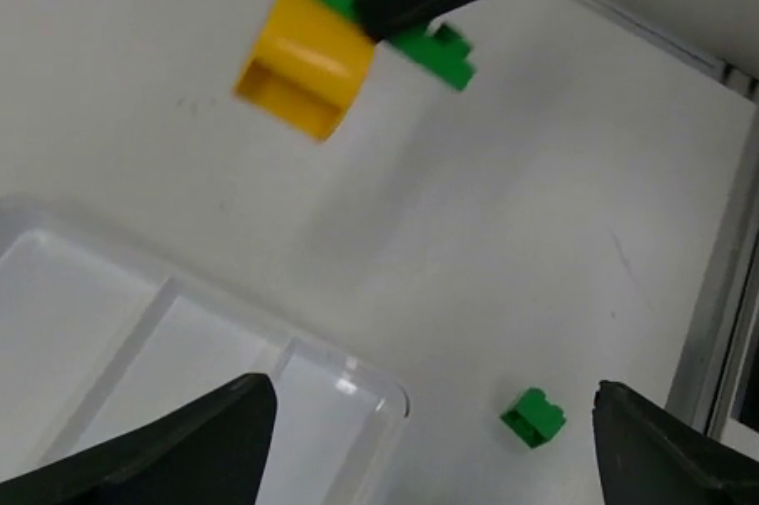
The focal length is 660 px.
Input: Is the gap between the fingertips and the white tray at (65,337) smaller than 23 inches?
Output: Yes
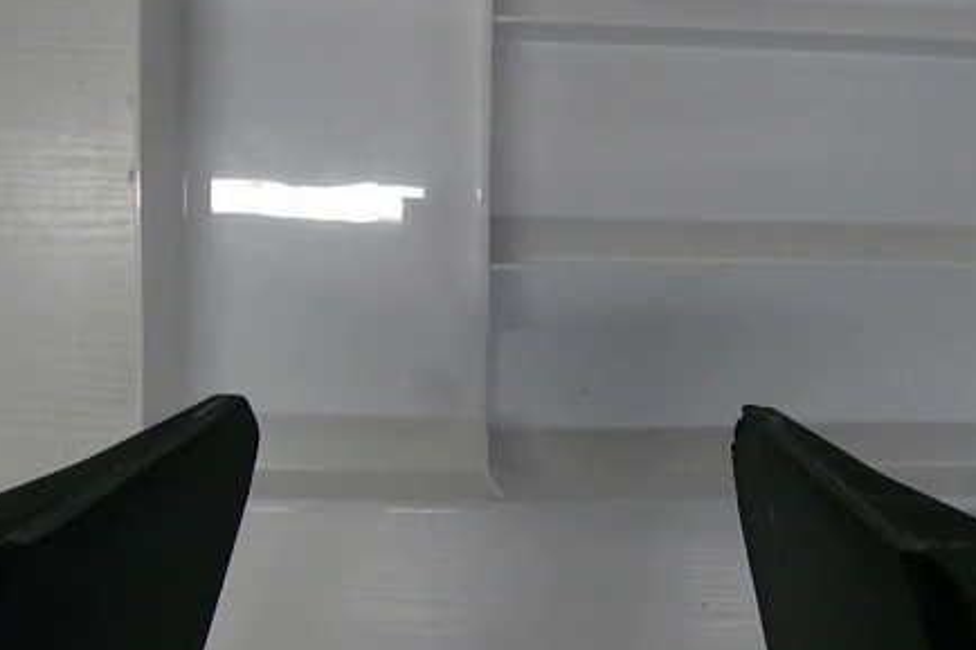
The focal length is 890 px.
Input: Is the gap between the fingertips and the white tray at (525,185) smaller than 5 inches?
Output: No
